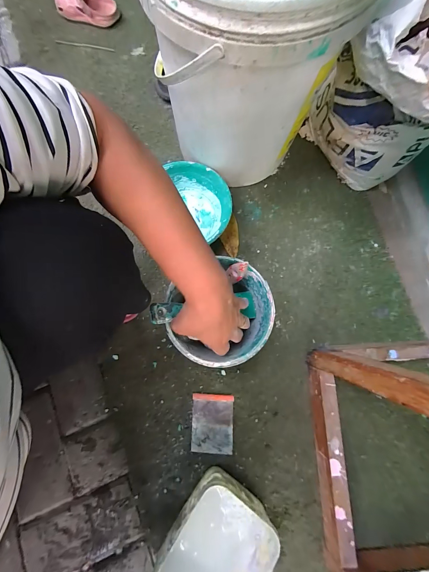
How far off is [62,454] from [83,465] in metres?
0.047

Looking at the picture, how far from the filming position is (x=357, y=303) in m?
0.573

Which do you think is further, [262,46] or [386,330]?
[386,330]

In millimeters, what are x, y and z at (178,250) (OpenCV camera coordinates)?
(-38, -39, 255)

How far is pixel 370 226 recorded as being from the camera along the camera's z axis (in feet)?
2.005

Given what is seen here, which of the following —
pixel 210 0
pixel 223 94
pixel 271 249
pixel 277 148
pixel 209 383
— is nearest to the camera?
pixel 210 0

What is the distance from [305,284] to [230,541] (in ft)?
1.587

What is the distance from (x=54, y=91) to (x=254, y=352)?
14.92 inches

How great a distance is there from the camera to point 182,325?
30.9 centimetres

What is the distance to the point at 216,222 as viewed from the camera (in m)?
0.563

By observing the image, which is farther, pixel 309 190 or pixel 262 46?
pixel 309 190

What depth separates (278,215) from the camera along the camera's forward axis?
0.596 metres

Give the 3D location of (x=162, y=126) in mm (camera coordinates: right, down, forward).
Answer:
(-134, -412, 604)

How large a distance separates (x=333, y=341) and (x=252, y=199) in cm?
36.3

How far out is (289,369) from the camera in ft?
1.766

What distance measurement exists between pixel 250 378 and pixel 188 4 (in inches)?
22.48

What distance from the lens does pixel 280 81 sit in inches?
12.02

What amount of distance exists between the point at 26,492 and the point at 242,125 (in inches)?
30.45

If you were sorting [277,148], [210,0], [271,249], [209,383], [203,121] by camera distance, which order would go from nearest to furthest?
[210,0] < [203,121] < [277,148] < [209,383] < [271,249]

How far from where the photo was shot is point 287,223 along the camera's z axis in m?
0.596

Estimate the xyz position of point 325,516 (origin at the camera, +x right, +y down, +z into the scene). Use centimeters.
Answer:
(19.3, 40.0, 48.9)

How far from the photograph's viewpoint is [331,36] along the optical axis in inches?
10.22

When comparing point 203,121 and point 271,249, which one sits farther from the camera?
point 271,249
